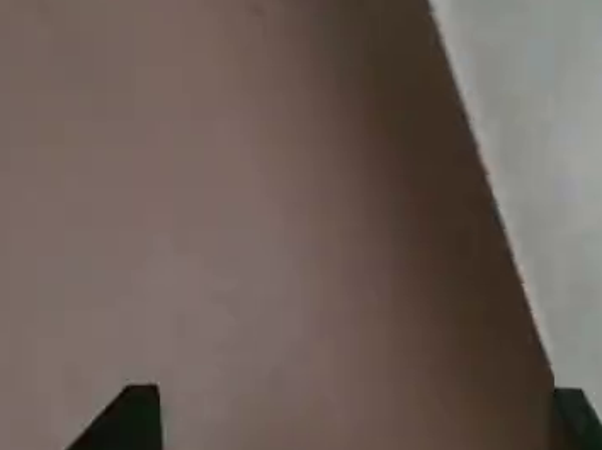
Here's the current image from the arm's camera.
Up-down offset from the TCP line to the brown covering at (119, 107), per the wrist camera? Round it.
In the tool frame, the brown covering at (119, 107)'s up/down displacement from the approach line is 7 cm up.
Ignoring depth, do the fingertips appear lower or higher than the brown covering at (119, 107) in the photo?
In the photo, the fingertips appear lower than the brown covering at (119, 107).
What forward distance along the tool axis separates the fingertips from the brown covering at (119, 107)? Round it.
Moving straight along its axis, the tool tip reaches the level of the brown covering at (119, 107) after 26 cm.
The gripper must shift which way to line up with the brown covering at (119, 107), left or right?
The brown covering at (119, 107) is positioned to the gripper's left.
